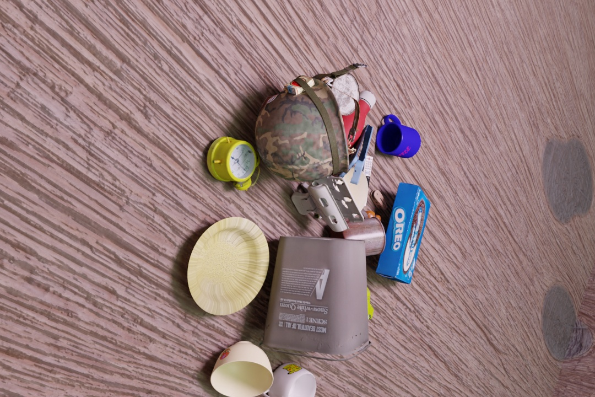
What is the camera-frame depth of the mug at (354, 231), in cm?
117.2
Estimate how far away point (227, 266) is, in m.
0.938
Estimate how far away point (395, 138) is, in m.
1.237
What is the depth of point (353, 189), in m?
1.120
